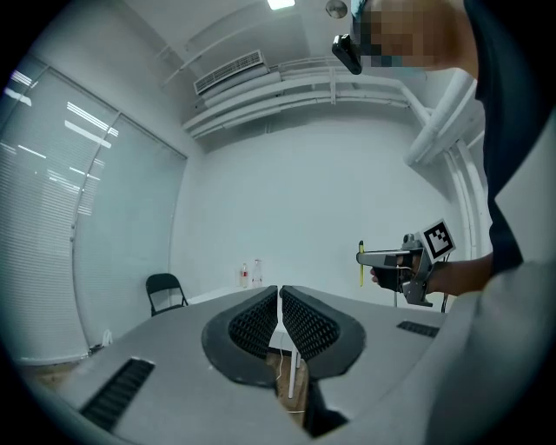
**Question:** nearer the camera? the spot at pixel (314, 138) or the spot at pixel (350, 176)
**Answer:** spot at pixel (350, 176)

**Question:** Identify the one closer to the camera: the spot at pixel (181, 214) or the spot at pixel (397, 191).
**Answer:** spot at pixel (397, 191)

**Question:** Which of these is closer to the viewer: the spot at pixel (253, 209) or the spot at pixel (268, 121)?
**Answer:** spot at pixel (253, 209)

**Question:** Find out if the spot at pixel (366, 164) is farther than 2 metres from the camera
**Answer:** nope

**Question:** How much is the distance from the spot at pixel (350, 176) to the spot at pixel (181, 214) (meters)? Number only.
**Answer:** 2.14

